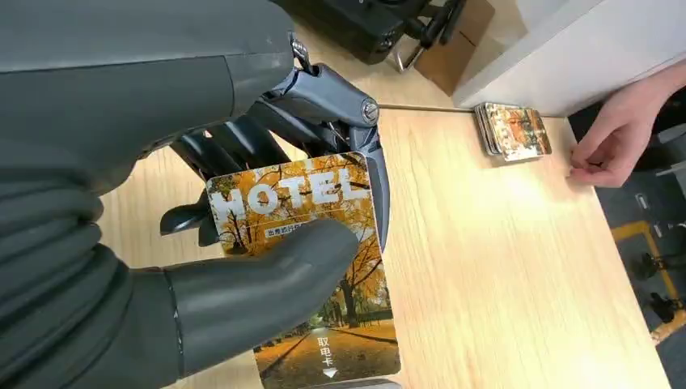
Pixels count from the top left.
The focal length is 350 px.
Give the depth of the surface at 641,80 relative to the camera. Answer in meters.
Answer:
0.365 m
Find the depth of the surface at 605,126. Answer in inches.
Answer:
15.1 in
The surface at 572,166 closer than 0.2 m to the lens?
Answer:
nope
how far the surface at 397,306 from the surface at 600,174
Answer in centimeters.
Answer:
29.6 cm
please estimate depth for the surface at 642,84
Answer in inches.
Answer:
14.3 in
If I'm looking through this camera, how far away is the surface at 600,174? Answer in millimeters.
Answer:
392 mm
